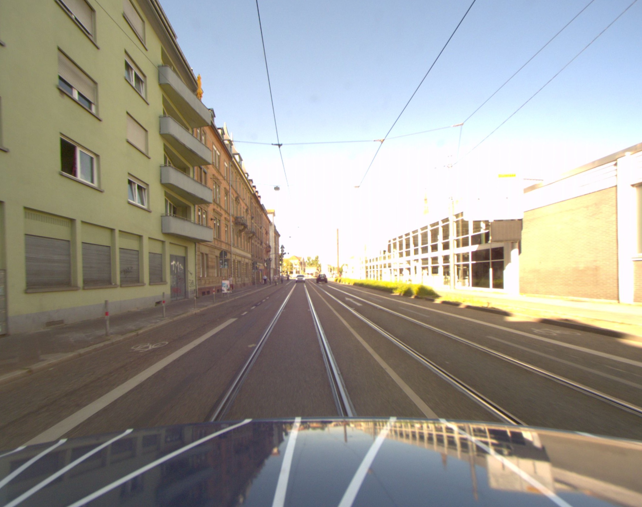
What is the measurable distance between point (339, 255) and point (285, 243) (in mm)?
32392

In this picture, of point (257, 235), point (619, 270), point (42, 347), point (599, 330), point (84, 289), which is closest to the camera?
point (42, 347)

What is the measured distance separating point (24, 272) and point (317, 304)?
39.0ft

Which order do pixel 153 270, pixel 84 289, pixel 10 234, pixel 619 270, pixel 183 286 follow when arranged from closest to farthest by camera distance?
pixel 10 234 < pixel 84 289 < pixel 619 270 < pixel 153 270 < pixel 183 286

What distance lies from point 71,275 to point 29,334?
7.68 ft

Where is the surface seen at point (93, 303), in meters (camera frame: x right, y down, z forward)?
(-8.40, 1.81, 9.49)

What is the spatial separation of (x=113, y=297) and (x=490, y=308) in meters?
16.1

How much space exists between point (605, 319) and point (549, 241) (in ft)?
22.4

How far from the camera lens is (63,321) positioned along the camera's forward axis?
8.17 metres

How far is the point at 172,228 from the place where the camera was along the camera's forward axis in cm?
1502

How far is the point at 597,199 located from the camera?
1297cm

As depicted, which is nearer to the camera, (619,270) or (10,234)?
(10,234)

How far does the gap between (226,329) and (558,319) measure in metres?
10.7

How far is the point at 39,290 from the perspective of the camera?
7691 mm

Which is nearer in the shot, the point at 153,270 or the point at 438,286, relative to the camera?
the point at 153,270

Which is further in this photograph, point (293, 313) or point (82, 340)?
point (293, 313)

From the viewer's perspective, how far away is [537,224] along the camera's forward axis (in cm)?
1580

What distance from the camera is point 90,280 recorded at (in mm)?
9711

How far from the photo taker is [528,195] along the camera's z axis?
16.5 m

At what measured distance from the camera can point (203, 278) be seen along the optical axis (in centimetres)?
2089

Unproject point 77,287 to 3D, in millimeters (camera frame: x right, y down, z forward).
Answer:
(-8364, 1146, 8849)

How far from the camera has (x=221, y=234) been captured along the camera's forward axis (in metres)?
26.7

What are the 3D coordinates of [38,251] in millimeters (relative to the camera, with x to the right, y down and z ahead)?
(-8520, -63, 7743)
